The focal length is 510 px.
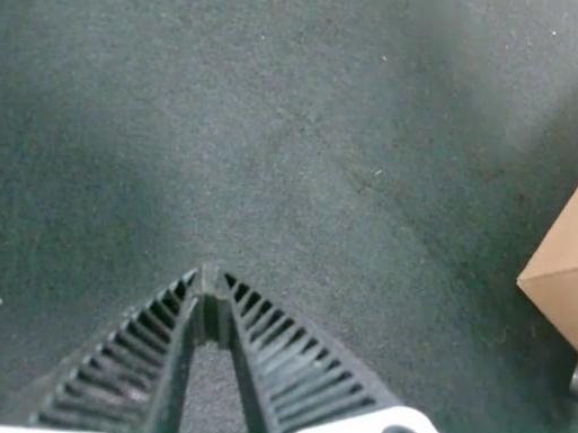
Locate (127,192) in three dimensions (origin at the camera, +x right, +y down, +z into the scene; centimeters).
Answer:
(-6.5, -1.0, 20.3)

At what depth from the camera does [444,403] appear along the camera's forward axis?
0.706 feet

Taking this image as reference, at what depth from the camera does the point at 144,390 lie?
0.088 metres

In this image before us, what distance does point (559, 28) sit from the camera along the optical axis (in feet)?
1.033

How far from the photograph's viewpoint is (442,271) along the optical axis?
0.237 meters

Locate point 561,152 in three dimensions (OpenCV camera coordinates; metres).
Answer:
(0.149, -0.035, 0.285)

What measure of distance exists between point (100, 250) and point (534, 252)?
20.4 cm

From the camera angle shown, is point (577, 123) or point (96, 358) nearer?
point (96, 358)

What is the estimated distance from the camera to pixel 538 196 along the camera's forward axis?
269mm

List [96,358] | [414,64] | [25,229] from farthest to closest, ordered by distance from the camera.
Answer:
[414,64] > [25,229] > [96,358]

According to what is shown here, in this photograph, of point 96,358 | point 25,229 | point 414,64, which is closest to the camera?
point 96,358

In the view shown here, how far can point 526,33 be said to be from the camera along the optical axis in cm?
30.6

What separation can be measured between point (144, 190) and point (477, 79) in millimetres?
193

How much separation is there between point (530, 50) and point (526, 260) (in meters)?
0.130

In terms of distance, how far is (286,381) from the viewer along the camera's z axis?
0.090 metres

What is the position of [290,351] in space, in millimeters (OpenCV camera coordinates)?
(0, 26, 98)

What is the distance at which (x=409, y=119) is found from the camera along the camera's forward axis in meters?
0.264

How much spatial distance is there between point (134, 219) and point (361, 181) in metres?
0.107

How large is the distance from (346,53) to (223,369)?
17.0cm

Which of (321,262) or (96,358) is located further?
(321,262)

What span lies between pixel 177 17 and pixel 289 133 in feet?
0.246

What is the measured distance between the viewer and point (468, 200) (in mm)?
255

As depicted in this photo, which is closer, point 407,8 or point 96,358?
point 96,358
